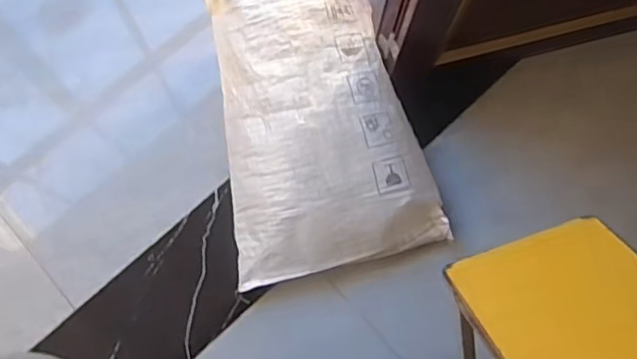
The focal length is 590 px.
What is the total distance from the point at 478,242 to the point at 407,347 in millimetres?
404

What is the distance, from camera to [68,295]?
4.589 feet

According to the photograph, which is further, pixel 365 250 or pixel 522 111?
pixel 522 111

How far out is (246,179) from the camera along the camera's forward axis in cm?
133.7

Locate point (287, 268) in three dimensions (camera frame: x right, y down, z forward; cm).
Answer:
(-6.9, 19.8, 131.6)

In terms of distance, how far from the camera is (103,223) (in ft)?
4.776

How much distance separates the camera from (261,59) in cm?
129.8

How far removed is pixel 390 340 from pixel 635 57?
38.68 inches

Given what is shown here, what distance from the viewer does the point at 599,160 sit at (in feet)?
5.483

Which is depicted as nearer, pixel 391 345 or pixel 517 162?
pixel 391 345

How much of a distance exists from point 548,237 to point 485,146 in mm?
742

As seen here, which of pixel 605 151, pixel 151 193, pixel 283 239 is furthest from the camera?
pixel 605 151

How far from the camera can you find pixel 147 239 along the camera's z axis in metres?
1.506

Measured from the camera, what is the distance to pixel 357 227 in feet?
4.304

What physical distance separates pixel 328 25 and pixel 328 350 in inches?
29.65

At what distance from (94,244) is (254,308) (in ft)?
1.431

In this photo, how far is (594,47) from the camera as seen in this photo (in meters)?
1.524

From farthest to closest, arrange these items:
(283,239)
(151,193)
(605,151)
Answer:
(605,151)
(151,193)
(283,239)

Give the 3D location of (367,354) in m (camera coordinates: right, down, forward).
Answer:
(0.114, 0.408, 1.387)

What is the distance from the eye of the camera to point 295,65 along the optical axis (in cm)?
129.8

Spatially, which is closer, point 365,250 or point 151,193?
point 365,250

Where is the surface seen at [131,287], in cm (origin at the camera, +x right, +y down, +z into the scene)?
(-43.7, 25.2, 136.5)

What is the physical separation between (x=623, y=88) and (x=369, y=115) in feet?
2.599
